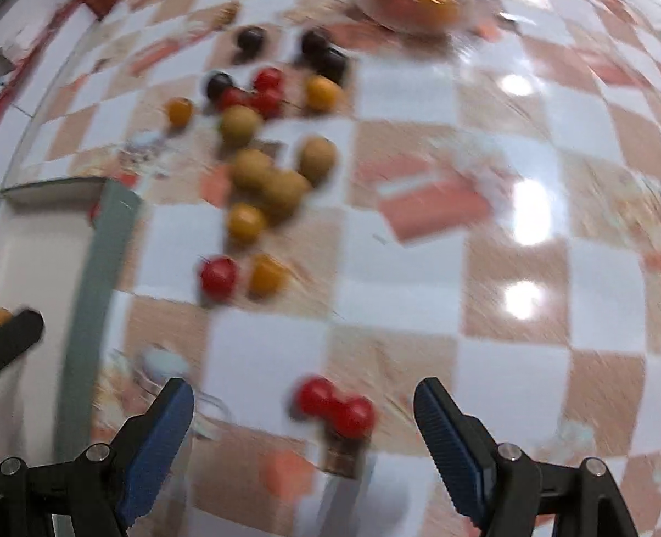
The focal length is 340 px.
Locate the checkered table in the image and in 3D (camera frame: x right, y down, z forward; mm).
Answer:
(531, 305), at (107, 17, 157)

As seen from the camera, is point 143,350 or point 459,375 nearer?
point 459,375

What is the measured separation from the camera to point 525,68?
7.68 inches

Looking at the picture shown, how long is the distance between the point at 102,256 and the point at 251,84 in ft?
0.503

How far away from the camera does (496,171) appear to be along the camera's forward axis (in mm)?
179

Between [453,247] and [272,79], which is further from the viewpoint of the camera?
[272,79]

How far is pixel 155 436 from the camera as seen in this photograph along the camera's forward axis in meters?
0.074

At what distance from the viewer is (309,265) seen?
18.1 centimetres

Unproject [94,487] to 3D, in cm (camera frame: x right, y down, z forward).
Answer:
(-5.2, 4.8, 4.9)

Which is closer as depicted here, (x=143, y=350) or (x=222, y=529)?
(x=222, y=529)

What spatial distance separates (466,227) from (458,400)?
90mm

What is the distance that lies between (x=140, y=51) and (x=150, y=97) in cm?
10.5

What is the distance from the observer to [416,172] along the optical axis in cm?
18.6

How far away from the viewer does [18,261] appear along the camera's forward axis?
0.742ft

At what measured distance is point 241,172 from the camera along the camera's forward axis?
17.9cm

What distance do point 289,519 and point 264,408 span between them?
0.067 meters

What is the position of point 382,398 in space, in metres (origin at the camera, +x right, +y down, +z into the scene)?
(0.027, 0.064, 0.157)

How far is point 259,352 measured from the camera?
0.173m
